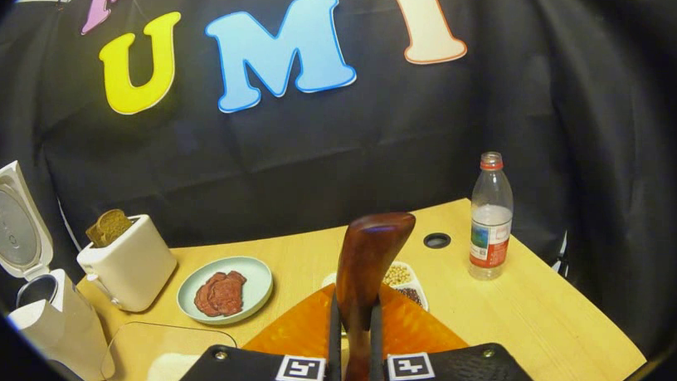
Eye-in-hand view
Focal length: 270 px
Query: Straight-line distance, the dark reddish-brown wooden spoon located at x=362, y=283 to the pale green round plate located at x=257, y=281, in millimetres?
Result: 426
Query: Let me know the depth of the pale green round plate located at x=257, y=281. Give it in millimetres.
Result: 466
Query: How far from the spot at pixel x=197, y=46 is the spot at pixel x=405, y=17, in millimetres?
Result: 544
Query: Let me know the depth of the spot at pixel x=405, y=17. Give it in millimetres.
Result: 517
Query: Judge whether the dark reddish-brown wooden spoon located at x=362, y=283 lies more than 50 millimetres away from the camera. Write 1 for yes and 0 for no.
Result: 1
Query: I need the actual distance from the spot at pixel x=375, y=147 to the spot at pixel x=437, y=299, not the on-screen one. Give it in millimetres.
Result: 420
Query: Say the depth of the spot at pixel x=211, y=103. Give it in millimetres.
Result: 582
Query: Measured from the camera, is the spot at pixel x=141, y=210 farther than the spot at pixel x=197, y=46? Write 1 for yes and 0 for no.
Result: 1
